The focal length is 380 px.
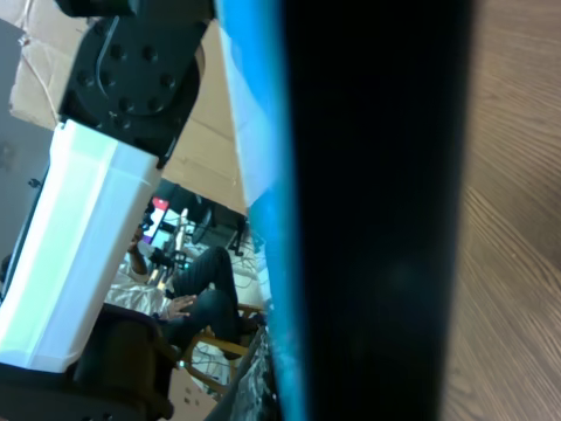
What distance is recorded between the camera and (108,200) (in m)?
0.226

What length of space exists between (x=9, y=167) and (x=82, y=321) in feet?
16.204

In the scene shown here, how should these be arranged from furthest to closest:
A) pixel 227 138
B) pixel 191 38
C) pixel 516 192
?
pixel 227 138 → pixel 516 192 → pixel 191 38

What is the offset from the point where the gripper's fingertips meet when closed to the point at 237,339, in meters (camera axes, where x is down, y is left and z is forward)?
(0.752, 0.262, 2.236)

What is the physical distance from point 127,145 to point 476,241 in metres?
0.454

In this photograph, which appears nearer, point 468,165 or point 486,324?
point 486,324

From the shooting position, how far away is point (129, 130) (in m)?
0.207

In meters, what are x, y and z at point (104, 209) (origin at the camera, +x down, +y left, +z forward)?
(0.000, 0.103, 0.228)

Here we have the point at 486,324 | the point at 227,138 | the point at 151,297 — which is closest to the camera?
the point at 486,324

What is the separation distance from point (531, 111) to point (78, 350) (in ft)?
1.907

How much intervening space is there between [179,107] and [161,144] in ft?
0.077

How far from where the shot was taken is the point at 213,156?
85.5 cm

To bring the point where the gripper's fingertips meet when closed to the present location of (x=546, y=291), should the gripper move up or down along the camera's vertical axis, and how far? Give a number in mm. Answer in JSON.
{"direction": "down", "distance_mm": 53}

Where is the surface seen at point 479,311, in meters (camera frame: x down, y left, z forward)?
(0.124, -0.244, 0.450)

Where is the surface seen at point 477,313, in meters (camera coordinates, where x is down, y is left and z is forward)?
(0.127, -0.242, 0.452)

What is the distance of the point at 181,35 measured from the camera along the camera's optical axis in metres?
0.187

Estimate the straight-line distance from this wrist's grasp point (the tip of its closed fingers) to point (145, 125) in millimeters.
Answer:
158

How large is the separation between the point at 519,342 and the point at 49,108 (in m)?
0.830

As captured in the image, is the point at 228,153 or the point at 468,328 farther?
the point at 228,153

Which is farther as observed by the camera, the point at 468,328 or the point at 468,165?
the point at 468,165

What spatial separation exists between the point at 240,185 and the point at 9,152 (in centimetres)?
439.2

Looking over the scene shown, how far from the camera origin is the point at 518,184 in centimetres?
47.0

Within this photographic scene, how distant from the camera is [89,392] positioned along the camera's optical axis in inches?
10.58

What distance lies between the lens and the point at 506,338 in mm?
407

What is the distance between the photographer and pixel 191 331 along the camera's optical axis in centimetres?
211.0

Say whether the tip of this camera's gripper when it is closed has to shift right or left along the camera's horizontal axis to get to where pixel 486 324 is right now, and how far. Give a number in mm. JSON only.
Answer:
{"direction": "right", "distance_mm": 240}

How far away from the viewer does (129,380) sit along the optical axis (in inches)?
11.39
